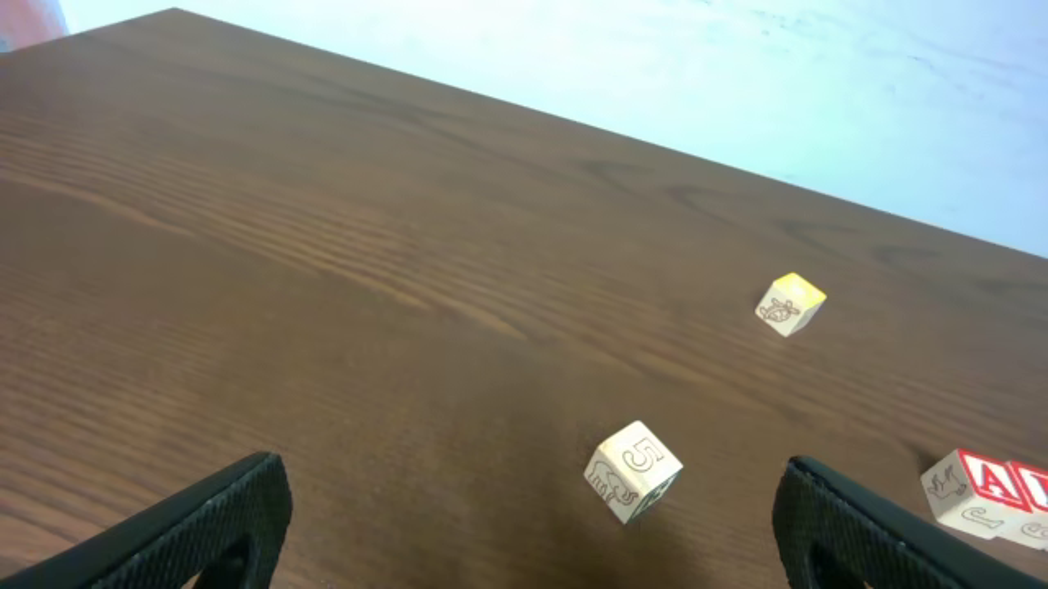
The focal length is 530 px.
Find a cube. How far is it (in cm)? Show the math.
Location: (631, 473)
Opposite edges: (601, 497), (661, 443)
Size in pixels = √((661 - 601)² + (497 - 443)²) = 81 px
Real size ≈ 3.8 cm
Distance from the camera = focal length × real size / size in pixels = 530 × 3.8 / 81 = 24.9 cm
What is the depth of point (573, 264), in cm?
39.3
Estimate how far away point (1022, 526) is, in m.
0.28
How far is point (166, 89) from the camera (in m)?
0.47
